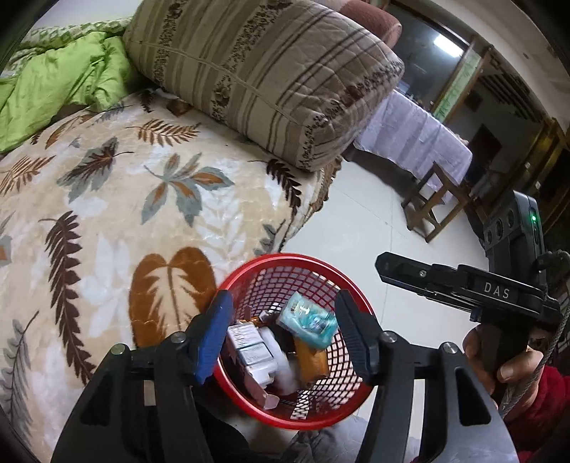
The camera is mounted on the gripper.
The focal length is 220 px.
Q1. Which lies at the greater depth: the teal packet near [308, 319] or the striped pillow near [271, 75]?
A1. striped pillow

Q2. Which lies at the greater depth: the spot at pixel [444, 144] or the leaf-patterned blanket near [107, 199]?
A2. spot at pixel [444, 144]

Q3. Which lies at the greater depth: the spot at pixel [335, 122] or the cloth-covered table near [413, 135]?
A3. cloth-covered table near [413, 135]

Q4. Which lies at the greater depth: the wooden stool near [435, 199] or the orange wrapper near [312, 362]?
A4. wooden stool

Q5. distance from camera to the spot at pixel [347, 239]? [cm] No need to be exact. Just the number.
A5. 106

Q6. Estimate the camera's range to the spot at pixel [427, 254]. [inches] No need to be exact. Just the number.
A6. 51

